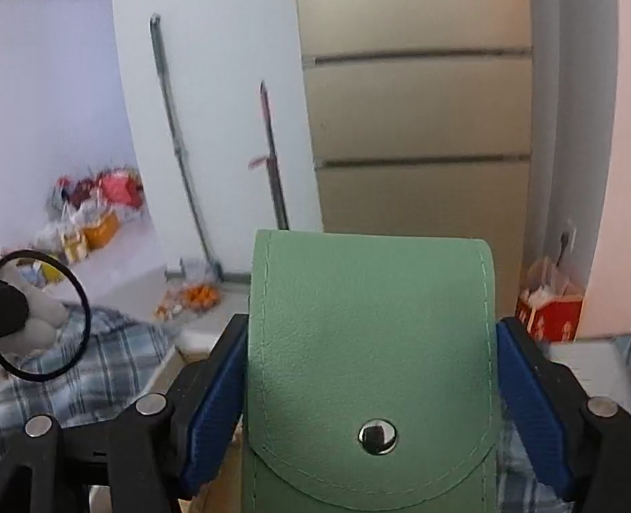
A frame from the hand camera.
[INFO] 3D distance between the green leather pouch located at (371, 399) and the point at (610, 299) (mm): 1324
[INFO] the green leather pouch located at (371, 399) distance from viewpoint (mm): 103
[INFO] the point at (225, 150) camera depth (mm): 1557
[INFO] the point at (610, 299) camera range (mm): 1069
[INFO] depth to the point at (569, 30) (mm): 986
[INFO] straight-line distance the point at (225, 150) to the point at (73, 72) (mm): 1946
